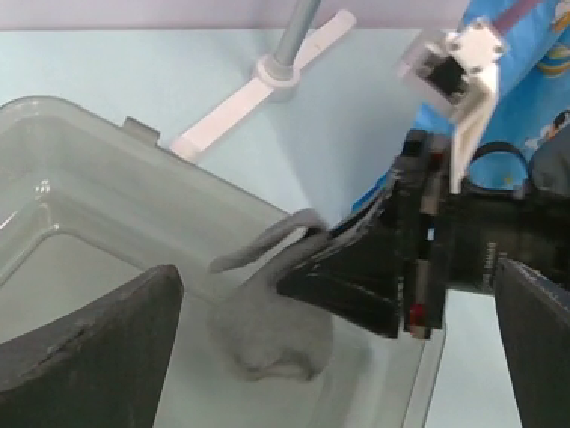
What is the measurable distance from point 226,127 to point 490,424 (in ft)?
1.352

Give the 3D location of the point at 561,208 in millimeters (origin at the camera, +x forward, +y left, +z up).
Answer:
(268, -131, 3)

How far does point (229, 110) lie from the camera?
0.672 meters

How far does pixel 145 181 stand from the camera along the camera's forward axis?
539mm

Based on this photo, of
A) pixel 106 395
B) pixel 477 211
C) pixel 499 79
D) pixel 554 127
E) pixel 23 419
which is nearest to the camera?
pixel 23 419

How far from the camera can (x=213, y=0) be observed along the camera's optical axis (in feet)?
2.429

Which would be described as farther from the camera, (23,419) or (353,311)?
(353,311)

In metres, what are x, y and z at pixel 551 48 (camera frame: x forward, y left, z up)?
(0.538, -0.255, 0.159)

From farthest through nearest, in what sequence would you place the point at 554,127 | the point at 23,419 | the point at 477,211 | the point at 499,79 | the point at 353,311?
1. the point at 554,127
2. the point at 499,79
3. the point at 353,311
4. the point at 477,211
5. the point at 23,419

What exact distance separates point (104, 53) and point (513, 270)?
25.68 inches

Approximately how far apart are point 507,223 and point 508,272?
15.4 centimetres

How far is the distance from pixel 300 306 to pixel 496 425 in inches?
12.34

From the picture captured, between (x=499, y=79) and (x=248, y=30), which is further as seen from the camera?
(x=248, y=30)

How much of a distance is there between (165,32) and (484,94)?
556mm

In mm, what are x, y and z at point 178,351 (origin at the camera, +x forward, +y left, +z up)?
(519, 91, -118)

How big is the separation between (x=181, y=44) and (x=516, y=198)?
55.3 centimetres

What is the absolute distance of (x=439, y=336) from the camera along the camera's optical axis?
0.488 meters

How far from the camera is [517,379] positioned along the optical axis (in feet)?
0.421

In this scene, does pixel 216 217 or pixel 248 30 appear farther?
pixel 248 30

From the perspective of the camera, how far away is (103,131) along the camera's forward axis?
525 mm

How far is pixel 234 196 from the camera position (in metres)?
0.519

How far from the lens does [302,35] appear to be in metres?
0.669

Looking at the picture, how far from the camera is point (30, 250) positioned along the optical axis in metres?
0.540
